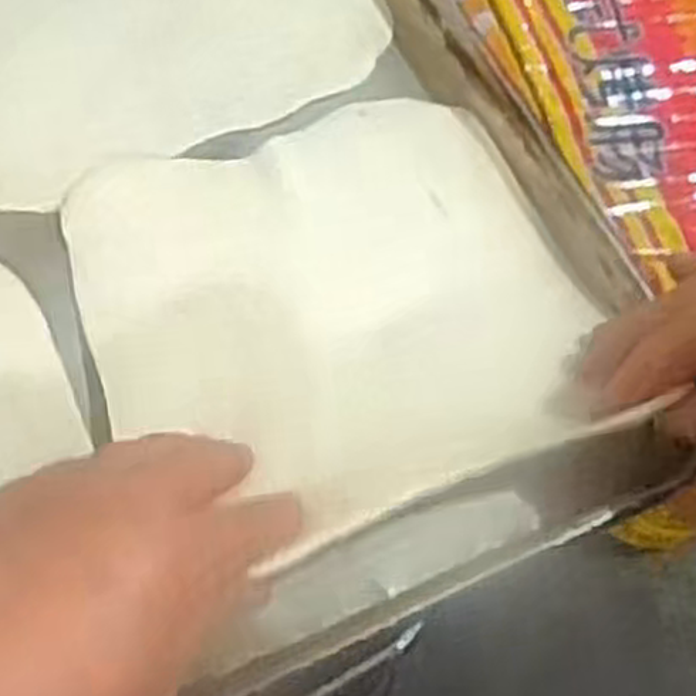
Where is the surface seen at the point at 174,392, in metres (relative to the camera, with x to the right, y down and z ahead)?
(-0.065, 0.017, 0.380)

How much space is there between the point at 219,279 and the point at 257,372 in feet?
0.139

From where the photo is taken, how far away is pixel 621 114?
639mm

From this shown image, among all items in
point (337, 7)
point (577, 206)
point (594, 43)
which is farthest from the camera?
point (594, 43)

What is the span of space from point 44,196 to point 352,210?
0.125 m

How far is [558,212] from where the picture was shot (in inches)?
16.39

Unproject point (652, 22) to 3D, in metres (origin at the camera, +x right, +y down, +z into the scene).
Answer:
(0.182, -0.197, 0.665)

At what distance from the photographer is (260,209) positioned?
413 millimetres

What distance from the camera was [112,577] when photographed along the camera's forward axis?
0.254 metres

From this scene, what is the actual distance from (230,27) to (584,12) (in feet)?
0.953

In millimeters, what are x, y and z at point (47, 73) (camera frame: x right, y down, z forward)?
(-130, -118, 444)

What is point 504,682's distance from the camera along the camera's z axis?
129.2 cm

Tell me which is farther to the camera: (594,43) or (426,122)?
(594,43)

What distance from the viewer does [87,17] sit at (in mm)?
459

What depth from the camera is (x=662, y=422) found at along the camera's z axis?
35.4cm

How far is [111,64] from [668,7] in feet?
1.245

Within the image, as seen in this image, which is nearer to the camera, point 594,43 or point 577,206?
point 577,206

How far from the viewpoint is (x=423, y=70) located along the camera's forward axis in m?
0.453

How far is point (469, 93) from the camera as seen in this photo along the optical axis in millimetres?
442

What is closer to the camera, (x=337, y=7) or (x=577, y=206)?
(x=577, y=206)

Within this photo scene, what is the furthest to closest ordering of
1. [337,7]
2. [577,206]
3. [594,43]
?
[594,43], [337,7], [577,206]

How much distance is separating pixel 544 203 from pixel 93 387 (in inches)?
7.49

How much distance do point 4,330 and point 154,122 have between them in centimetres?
11.3
